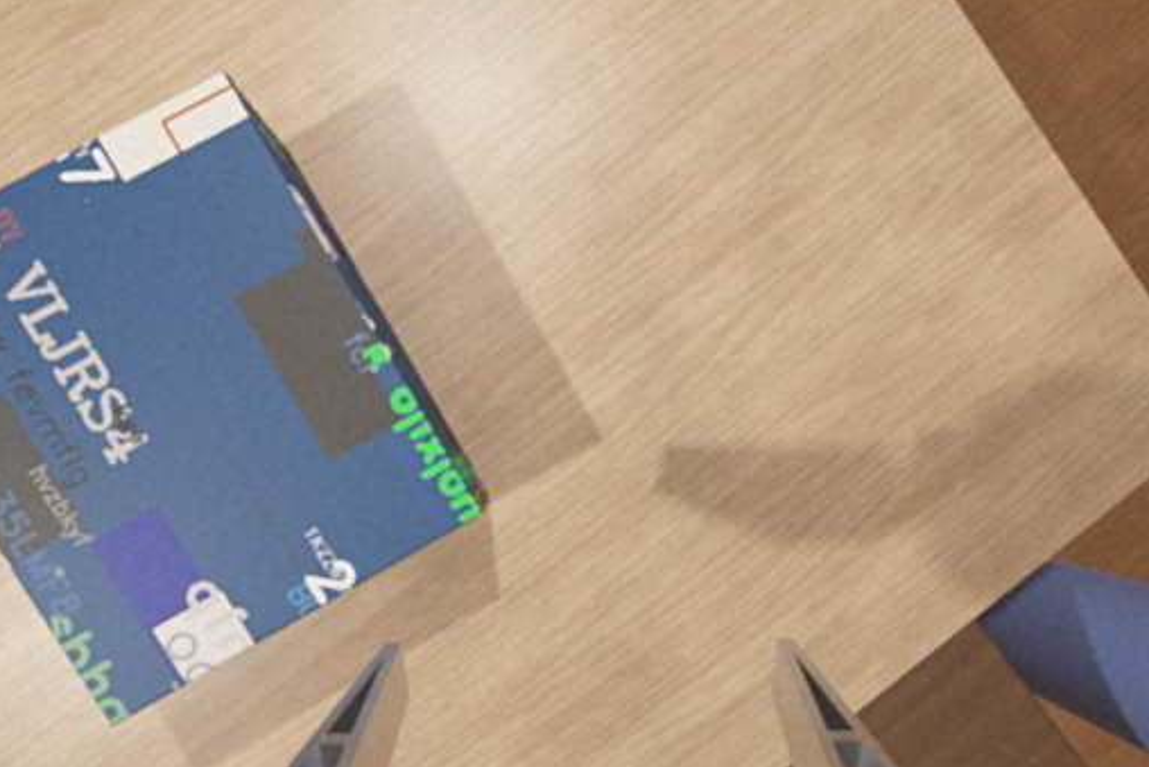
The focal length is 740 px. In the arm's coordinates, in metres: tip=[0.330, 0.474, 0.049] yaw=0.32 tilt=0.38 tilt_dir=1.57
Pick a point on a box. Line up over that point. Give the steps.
Box: pixel (166, 394)
Going straight down, the gripper lands at: (552, 560)
Offset right in the image ≈ -0.111 m
Offset up in the image ≈ 0.063 m
Image right, in the arm's axes = (cos(yaw), sin(yaw)) = (cos(0.32), sin(0.32)) = (0.949, 0.315)
Image up, in the arm's axes = (-sin(yaw), cos(yaw)) = (-0.315, 0.949)
Move = offset right × image right + offset up × image up = -0.111 × (0.949, 0.315) + 0.063 × (-0.315, 0.949) = (-0.125, 0.025) m
Goal = tip + move = (0.330, 0.474) + (-0.125, 0.025) = (0.205, 0.499) m
Length of the move = √((-0.125)² + 0.025²) = 0.127 m
Lined up before moving (within 0.02 m)? 0.127 ≥ 0.02, so no
